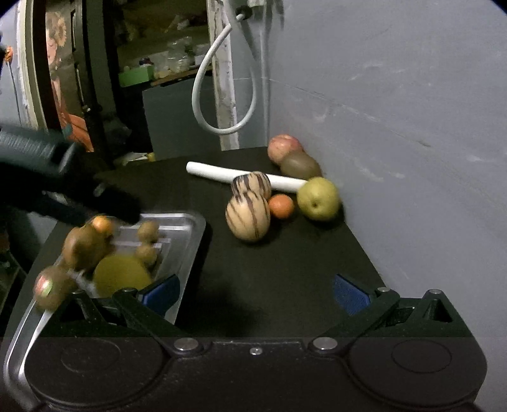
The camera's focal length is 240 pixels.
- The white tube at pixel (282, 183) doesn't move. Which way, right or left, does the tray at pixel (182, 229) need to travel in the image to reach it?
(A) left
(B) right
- (B) right
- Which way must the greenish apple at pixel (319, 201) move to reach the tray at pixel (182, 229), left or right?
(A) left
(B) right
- (A) left
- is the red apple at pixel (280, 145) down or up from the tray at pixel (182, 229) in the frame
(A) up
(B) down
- (A) up
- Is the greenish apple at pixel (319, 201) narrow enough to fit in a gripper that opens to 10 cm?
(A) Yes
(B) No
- (A) Yes
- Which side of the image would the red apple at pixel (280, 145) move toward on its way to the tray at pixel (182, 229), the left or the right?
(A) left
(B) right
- (A) left
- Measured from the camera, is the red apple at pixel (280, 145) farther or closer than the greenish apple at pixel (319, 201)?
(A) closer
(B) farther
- (B) farther
